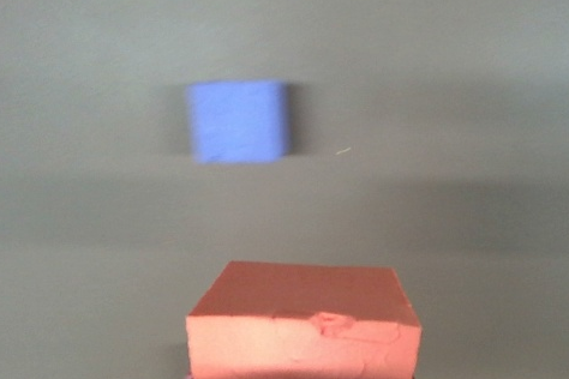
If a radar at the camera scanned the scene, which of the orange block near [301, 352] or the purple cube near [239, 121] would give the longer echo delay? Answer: the purple cube
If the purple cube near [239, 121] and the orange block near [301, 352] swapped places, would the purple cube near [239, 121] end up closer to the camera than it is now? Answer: yes
